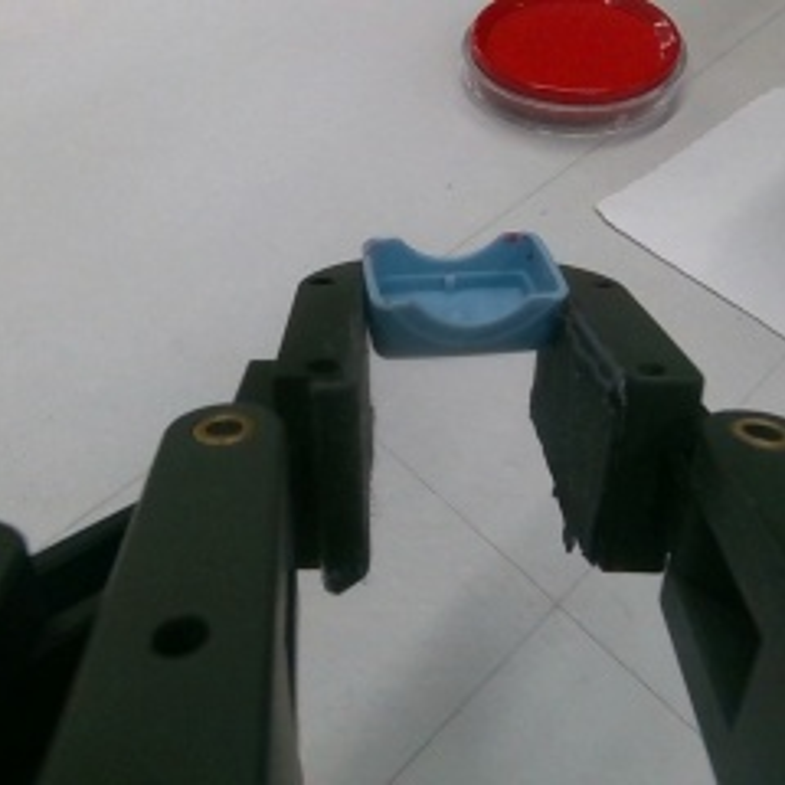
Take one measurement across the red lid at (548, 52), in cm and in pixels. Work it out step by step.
True size ≈ 7.4 cm
Opposite edges: (472, 52), (681, 52)
Apparent size = 681 - 472 = 209 px
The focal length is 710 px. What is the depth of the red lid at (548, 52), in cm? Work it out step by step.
Depth = focal length * true size / apparent size = 710 * 7.4 / 209 = 25.1 cm
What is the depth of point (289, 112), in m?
0.260
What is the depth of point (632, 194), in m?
0.229
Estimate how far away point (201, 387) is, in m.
0.191
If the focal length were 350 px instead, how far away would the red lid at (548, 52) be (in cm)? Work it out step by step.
Depth = focal length * true size / apparent size = 350 * 7.4 / 209 = 12.4 cm
